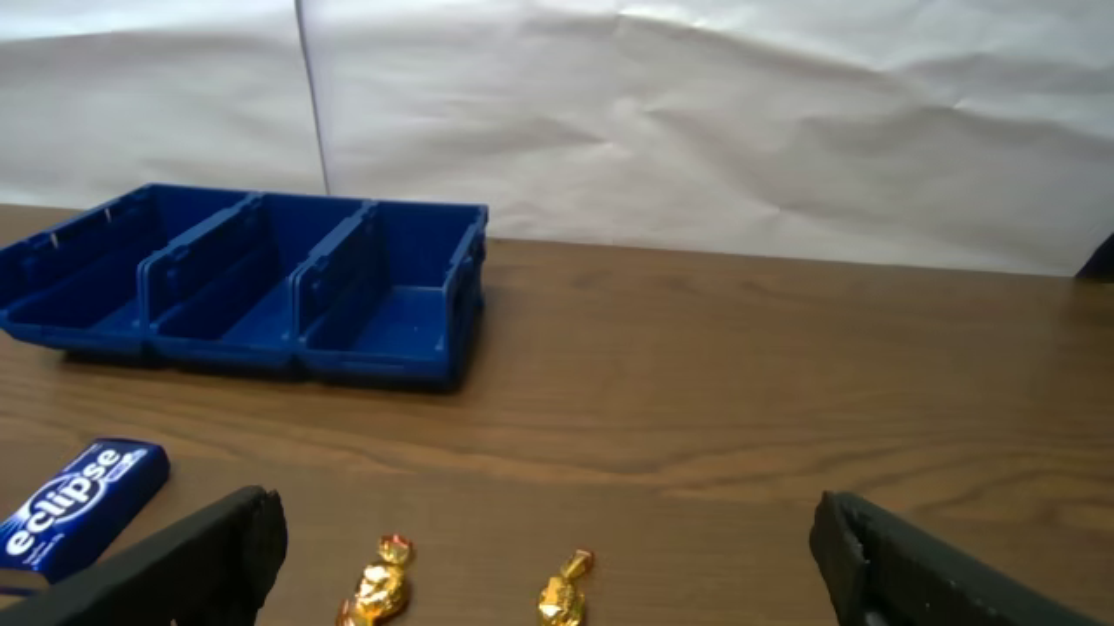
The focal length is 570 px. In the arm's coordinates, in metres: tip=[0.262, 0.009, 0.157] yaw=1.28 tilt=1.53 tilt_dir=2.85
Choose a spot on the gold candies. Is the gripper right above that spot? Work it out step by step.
Gold candies: pixel (385, 583)
Where the gripper would land: below the picture
Offset right in the picture ≈ -0.072 m
Offset up in the picture ≈ 0.088 m
Picture right, in the arm's axes = (cos(yaw), sin(yaw)) = (cos(1.28), sin(1.28)) = (0.287, 0.958)
Picture up, in the arm's axes = (-sin(yaw), cos(yaw)) = (-0.958, 0.287)
Move = offset right · picture right + offset up · picture up = -0.072 · (0.287, 0.958) + 0.088 · (-0.958, 0.287) = (-0.105, -0.044) m
Goal = tip + move = (0.262, 0.009) + (-0.105, -0.044) = (0.157, -0.035) m
Length of the move = √((-0.105)² + (-0.044)²) = 0.114 m
Lined up (within 0.02 m)? 0.114 ≥ 0.02, so no
